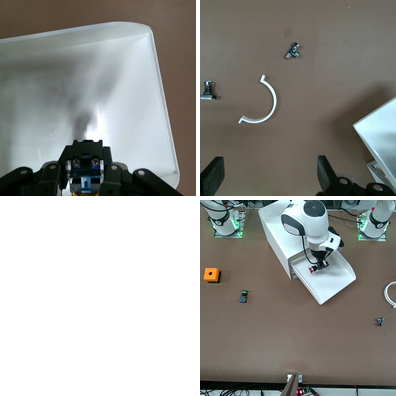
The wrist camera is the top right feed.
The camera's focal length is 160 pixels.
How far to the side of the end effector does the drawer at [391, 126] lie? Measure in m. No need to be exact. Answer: 0.30 meters to the right
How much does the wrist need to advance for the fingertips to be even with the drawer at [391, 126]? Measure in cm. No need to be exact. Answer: about 25 centimeters
